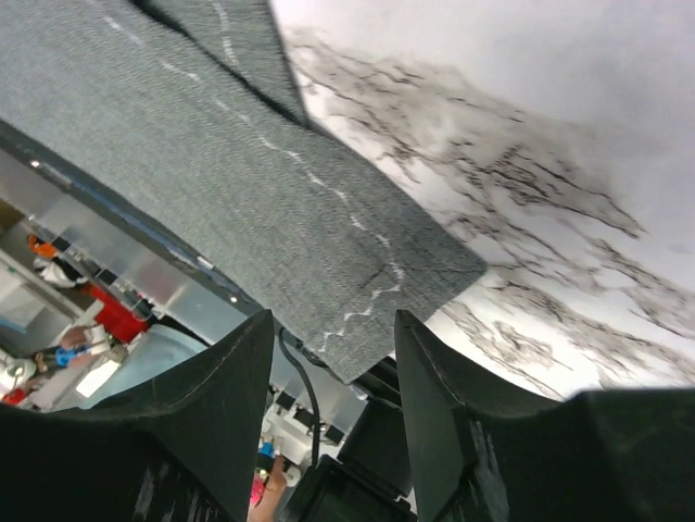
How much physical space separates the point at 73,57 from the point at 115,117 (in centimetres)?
3.4

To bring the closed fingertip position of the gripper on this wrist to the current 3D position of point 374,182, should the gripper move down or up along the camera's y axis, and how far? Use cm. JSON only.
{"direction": "up", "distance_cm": 4.8}

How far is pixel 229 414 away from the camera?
9.4 centimetres

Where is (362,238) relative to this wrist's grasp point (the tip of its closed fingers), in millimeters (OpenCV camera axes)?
(11, -30, 30)

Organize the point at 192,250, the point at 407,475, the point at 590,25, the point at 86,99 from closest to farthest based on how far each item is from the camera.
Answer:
1. the point at 590,25
2. the point at 86,99
3. the point at 407,475
4. the point at 192,250

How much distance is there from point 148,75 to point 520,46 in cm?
15.2

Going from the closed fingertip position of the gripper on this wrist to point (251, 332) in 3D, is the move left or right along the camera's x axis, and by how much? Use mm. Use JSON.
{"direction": "left", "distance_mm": 22}

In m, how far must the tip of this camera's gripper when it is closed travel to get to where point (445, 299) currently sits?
0.054

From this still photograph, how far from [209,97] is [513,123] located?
116mm

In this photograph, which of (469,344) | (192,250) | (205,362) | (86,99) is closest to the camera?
(205,362)

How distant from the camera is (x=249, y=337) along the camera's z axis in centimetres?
11.4

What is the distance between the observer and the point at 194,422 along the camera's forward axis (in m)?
0.074

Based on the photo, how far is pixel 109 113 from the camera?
0.227m

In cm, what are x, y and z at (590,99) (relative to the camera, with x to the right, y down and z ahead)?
(4.9, -3.4, 8.7)

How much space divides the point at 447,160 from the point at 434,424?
74mm

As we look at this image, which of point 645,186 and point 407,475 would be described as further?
point 407,475

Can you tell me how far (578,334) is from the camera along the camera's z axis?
153 mm

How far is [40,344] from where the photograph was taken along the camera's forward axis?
2106 mm

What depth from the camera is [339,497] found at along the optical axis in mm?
283

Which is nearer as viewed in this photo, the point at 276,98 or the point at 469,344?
the point at 276,98

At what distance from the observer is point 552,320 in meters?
0.155

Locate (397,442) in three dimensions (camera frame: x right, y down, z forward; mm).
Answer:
(35, 133, 316)

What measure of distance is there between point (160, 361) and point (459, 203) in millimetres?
1034

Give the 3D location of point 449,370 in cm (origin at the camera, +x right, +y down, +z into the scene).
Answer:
(2.1, 2.3, 9.0)

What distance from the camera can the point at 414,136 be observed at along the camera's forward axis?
0.122 m

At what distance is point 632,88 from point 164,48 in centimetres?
14.7
